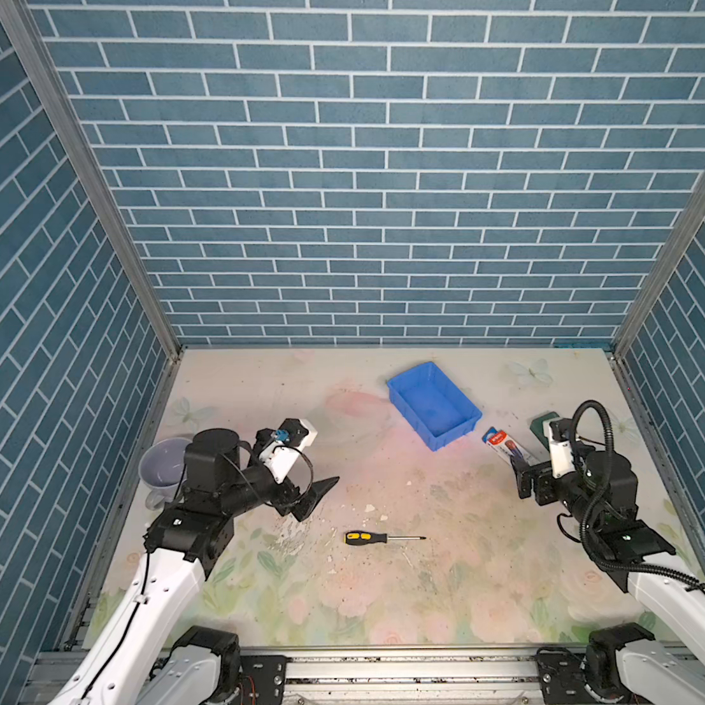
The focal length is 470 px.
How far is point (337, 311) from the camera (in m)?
1.177
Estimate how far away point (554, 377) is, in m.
1.184
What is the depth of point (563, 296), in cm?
115.0
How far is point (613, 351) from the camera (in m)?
1.256
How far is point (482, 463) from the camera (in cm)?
102.0
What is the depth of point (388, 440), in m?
1.059
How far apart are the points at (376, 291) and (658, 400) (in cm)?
72.3
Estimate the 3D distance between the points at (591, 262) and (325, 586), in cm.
90.2
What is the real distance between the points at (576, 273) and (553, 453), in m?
0.544
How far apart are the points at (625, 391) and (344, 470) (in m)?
0.742
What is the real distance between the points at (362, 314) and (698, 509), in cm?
86.8
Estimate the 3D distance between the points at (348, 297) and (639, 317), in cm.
73.3
